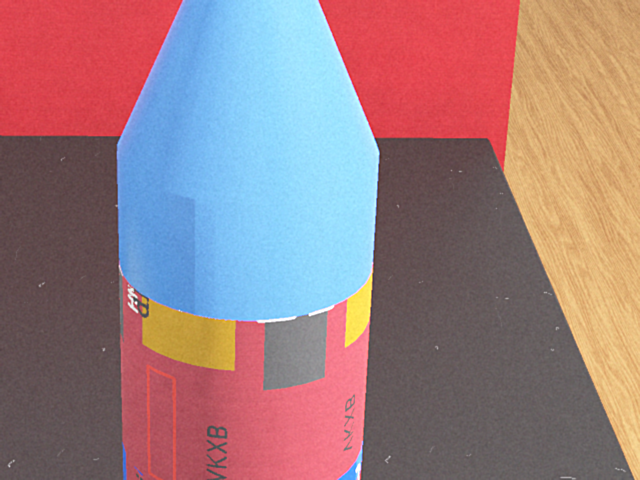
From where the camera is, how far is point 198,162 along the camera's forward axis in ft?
1.44

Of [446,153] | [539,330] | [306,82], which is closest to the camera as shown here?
[306,82]

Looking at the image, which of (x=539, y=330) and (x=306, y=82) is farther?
(x=539, y=330)

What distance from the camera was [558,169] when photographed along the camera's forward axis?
8.443 feet

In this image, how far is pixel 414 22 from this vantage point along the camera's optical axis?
93.3 centimetres

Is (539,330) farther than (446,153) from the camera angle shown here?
No

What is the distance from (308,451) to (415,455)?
0.19m

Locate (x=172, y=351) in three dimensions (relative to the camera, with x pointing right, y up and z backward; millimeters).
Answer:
(-42, -32, -463)

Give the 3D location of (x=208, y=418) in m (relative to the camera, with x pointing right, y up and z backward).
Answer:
(-0.032, -0.052, -0.468)

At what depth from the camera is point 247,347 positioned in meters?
0.46

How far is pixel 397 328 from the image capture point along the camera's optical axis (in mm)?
757

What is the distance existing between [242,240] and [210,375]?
45 millimetres

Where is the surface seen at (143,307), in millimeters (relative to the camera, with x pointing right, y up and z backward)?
(-51, -19, -465)

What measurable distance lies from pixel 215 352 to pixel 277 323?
0.065ft

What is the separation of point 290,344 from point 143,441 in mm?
61

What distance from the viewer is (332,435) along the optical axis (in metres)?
0.48

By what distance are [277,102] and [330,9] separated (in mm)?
499

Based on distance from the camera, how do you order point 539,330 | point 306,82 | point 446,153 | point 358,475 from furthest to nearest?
point 446,153 → point 539,330 → point 358,475 → point 306,82

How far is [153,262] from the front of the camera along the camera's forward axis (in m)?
0.46

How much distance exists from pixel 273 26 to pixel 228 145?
3.4cm

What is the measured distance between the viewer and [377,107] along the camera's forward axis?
0.95 meters

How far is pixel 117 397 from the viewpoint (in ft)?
2.27
